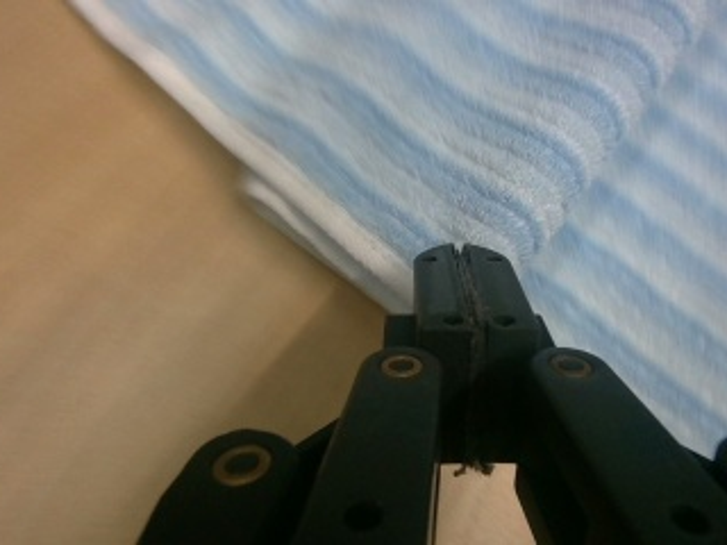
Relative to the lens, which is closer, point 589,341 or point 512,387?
point 512,387

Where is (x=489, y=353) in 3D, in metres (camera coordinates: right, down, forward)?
(0.021, 0.013, 0.080)

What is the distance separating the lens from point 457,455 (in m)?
0.08

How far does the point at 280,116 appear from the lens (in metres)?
0.15

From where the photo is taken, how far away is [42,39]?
0.16m

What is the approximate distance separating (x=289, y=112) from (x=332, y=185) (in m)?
0.03

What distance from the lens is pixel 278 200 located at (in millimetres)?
142

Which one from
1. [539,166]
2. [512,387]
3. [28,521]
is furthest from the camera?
[539,166]

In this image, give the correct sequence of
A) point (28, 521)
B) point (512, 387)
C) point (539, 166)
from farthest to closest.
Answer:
1. point (539, 166)
2. point (28, 521)
3. point (512, 387)

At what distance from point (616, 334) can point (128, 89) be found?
6.29 inches

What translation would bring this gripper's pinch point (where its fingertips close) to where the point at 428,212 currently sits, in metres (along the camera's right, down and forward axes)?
(-0.003, -0.024, 0.020)

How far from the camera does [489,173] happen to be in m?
0.14

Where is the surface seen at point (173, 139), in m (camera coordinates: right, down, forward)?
(-0.055, -0.039, 0.149)

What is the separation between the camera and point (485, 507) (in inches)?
4.79

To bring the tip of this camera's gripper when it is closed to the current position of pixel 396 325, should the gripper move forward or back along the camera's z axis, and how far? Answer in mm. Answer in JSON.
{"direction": "back", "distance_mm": 21}

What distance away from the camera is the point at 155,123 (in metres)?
0.15

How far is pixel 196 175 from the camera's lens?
0.15 m

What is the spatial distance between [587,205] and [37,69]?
0.553 ft

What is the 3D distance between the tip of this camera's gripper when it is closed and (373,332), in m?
0.03

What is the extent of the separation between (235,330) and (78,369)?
3.9cm

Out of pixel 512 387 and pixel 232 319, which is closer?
pixel 512 387

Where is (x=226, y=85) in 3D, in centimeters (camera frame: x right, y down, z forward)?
(-4.1, -5.7, 15.3)

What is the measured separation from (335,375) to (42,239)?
8.6cm

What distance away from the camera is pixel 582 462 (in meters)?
0.06

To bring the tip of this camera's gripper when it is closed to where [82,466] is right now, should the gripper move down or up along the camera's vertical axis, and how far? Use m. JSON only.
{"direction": "down", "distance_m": 0.039}

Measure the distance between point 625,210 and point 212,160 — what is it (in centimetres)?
12.5

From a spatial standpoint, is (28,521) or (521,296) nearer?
(521,296)
